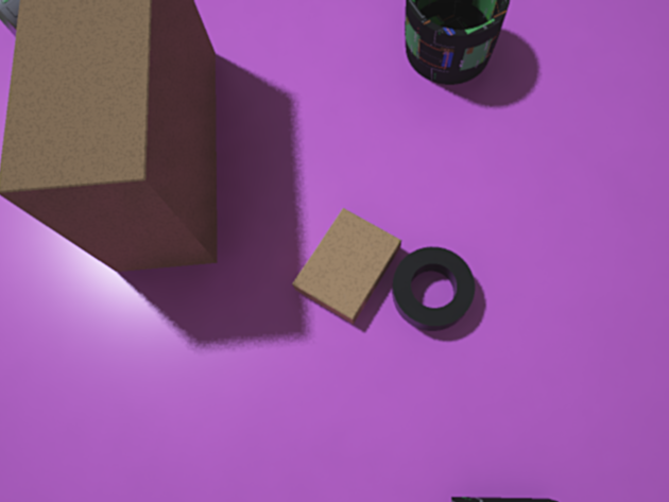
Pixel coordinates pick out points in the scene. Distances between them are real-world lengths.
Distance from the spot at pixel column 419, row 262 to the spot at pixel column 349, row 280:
51mm
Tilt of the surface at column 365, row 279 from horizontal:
0 degrees
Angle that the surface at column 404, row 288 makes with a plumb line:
90 degrees
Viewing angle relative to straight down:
19 degrees
